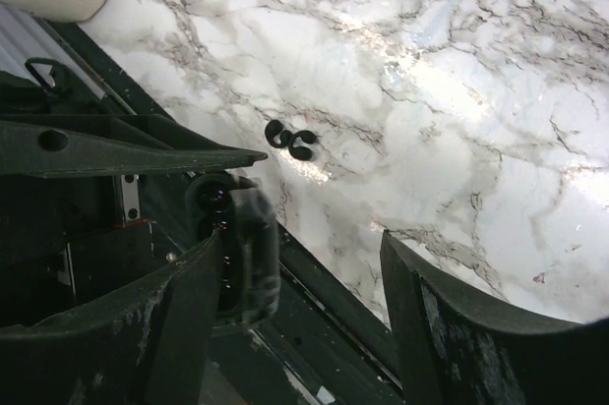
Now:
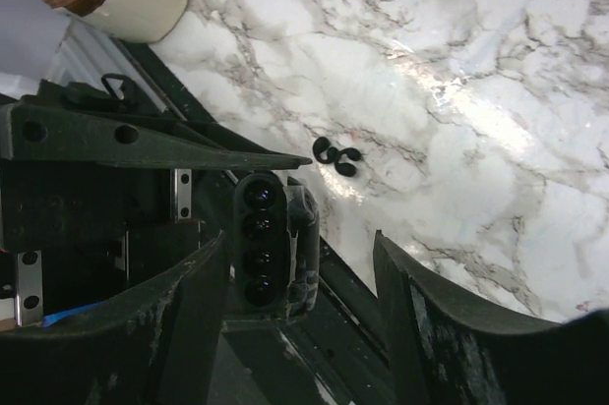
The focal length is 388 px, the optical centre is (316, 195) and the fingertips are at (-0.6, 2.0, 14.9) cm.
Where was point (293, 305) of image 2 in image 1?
[251, 312]
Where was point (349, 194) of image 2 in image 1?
[306, 178]
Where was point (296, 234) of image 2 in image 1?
[250, 240]
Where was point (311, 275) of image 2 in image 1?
[269, 281]
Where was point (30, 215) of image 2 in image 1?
out of view
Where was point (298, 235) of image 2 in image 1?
[252, 241]
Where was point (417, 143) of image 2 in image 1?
[373, 122]
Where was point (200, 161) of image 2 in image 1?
[143, 165]
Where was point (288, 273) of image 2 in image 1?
[244, 280]
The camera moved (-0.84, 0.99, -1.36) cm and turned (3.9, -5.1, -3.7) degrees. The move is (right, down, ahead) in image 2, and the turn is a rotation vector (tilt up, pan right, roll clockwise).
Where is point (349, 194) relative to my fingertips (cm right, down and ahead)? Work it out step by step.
In image 1: (306, 178)
Lens distortion: small
With the camera's turn undone = (306, 178) rotated by (-3.9, 5.1, 3.7) degrees = (341, 205)
Parallax in y = 205 - 194 = 11 px
Pixels from centre = 205 - 195 = 10 px
Depth = (focal length · move down - pixels from centre · move ahead) / parallax = (388 · 0.99 - 10 · (-1.36)) / 11 = (384.12 - (-13.6)) / 11 = 397.72 / 11 = 36.2 cm
Right of the camera = (x - centre x) · depth / focal length = (349 - 316) · 36.2 / 388 = 3.1 cm
Down from the camera = (y - centre y) · depth / focal length = (194 - 195) · 36.2 / 388 = -0.1 cm
Offset = (right, down, depth) - fingertips = (3.1, -0.1, 36.2) - (-0.6, 2.0, 14.9) = (3.7, -2.1, 21.3) cm
Between the fingers? no
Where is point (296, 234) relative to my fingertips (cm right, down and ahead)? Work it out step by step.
In image 1: (250, 240)
Lens distortion: small
With the camera's turn undone = (250, 240) rotated by (-3.9, 5.1, 3.7) degrees = (281, 263)
Parallax in y = 263 - 234 = 29 px
Pixels from centre = 263 - 195 = 68 px
Depth = (focal length · move down - pixels from centre · move ahead) / parallax = (388 · 0.99 - 68 · (-1.36)) / 29 = (384.12 - (-92.48)) / 29 = 476.6 / 29 = 16.4 cm
Right of the camera = (x - centre x) · depth / focal length = (296 - 316) · 16.4 / 388 = -0.8 cm
Down from the camera = (y - centre y) · depth / focal length = (234 - 195) · 16.4 / 388 = 1.6 cm
Offset = (right, down, depth) - fingertips = (-0.8, 1.6, 16.4) - (-0.6, 2.0, 14.9) = (-0.2, -0.4, 1.5) cm
Between the fingers? maybe
